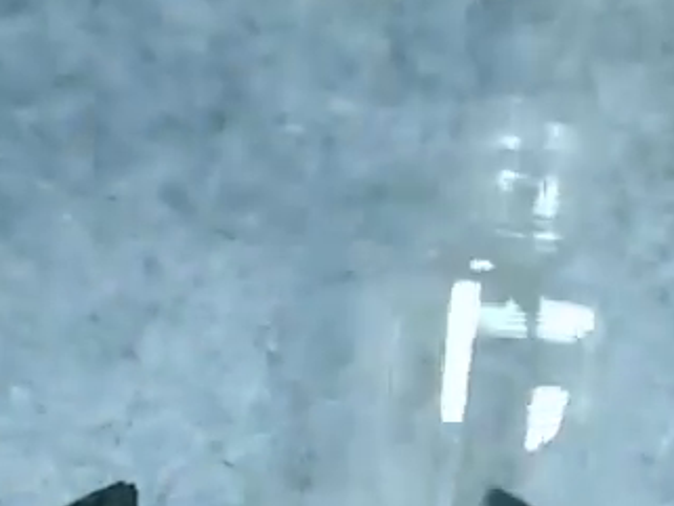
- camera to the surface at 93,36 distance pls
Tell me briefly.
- Somewhere near 14.1 centimeters.
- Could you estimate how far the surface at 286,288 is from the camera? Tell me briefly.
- The surface at 286,288 sits about 15.6 centimeters away.
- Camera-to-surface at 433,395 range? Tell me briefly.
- It's roughly 16.4 centimeters from the lens.
